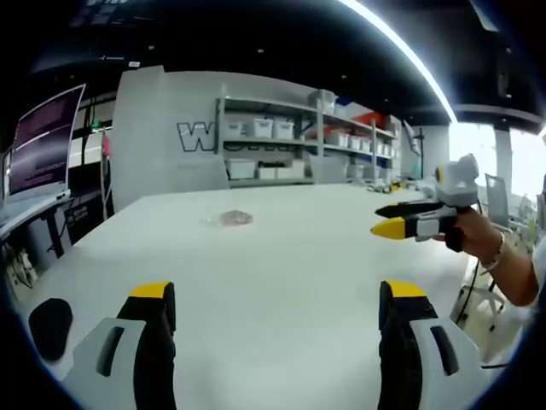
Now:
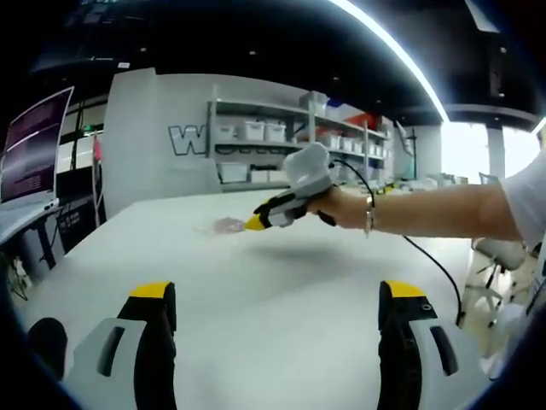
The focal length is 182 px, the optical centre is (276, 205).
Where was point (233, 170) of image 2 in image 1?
[241, 166]
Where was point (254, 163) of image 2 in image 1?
[262, 160]
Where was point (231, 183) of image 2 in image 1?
[239, 179]
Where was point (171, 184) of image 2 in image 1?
[179, 179]
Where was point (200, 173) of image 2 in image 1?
[209, 169]
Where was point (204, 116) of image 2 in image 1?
[212, 113]
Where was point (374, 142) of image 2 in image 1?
[382, 141]
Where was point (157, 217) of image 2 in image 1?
[165, 210]
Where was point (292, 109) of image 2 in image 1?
[300, 107]
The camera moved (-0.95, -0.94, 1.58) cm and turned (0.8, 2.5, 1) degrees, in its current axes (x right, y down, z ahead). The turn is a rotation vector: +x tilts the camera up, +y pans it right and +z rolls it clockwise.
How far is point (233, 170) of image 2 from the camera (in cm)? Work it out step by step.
In image 1: (241, 166)
Lens distortion: small
With the camera's turn undone = (241, 166) rotated by (-0.8, -2.5, -1) degrees = (232, 169)
Disparity in x = 232 − 233 = -1 px, too small to triangulate
Depth by eye ≈ 251.3 cm
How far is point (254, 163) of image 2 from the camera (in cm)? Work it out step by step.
In image 1: (262, 160)
Lens distortion: small
With the camera's turn undone = (262, 160) rotated by (-0.8, -2.5, -1) degrees = (253, 163)
Disparity in x = 253 − 254 = -1 px, too small to triangulate
Depth by eye ≈ 294.2 cm
